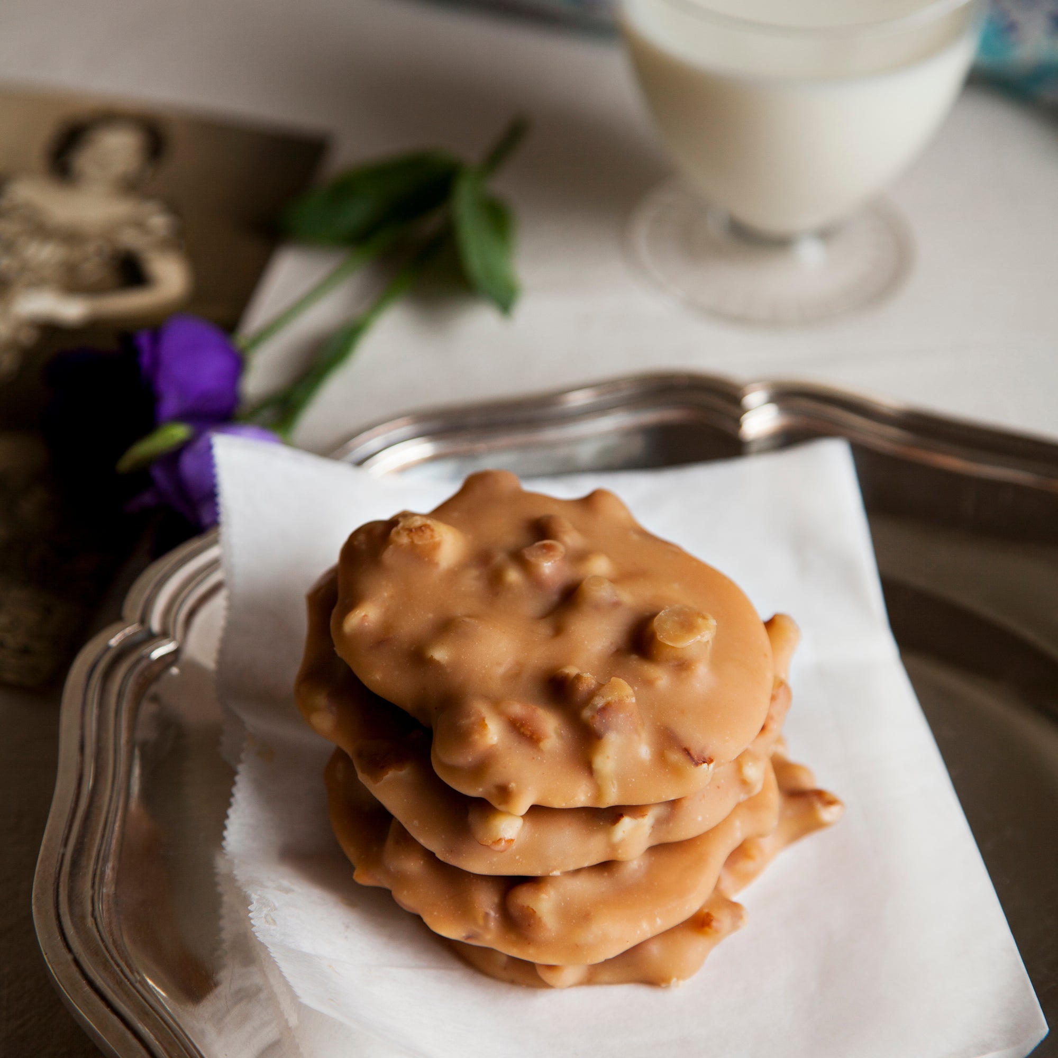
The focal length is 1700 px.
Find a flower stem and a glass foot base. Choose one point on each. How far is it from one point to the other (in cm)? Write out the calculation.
Flower stem: pixel (358, 324), depth ≈ 39.7 cm
Glass foot base: pixel (767, 263), depth ≈ 43.5 cm
Gap in the image plane ≈ 10.3 cm
Depth gap = 43.5 − 39.7 = 3.8 cm
Distance = √(gap in the image plane² + depth gap²) = √(10.3² + 3.8²) = 11.0 cm
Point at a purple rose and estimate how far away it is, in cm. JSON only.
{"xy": [194, 474], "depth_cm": 33.5}
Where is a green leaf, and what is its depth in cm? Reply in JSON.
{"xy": [372, 199], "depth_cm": 43.0}
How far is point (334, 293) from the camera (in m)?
0.428
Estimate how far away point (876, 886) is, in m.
0.289
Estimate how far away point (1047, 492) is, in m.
0.339
